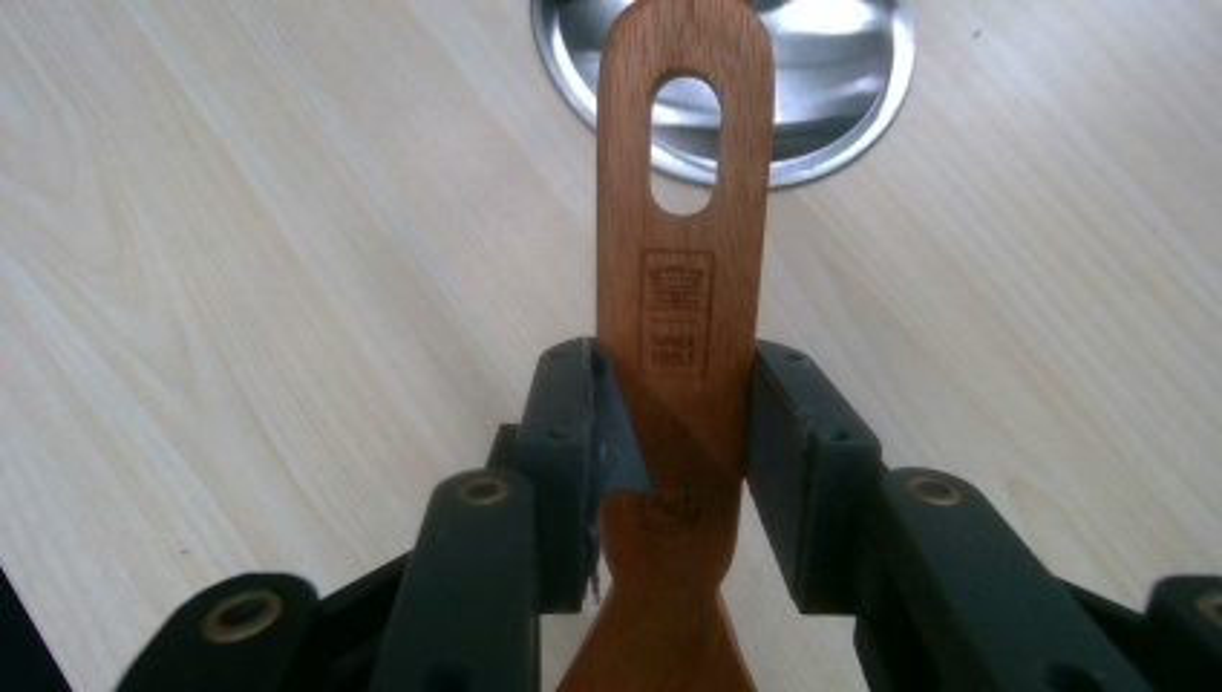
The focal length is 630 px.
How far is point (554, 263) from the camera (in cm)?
20.7
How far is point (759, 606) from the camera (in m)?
0.190
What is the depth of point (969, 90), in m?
0.243
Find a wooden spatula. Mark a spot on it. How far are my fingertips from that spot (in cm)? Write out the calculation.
Where the fingertips would meet: at (659, 382), depth: about 11.2 cm
Wooden spatula: at (675, 260), depth: about 9.0 cm
Ahead = object depth - fingertip depth = 9.0 - 11.2 = -2.2 cm
Right of the fingertips: about 0.1 cm
Down from the fingertips: about -1.9 cm
Straight-line distance = sqrt(ahead^2 + right^2 + down^2) = sqrt((-2.2)^2 + 0.1^2 + (-1.9)^2) = 2.9 cm
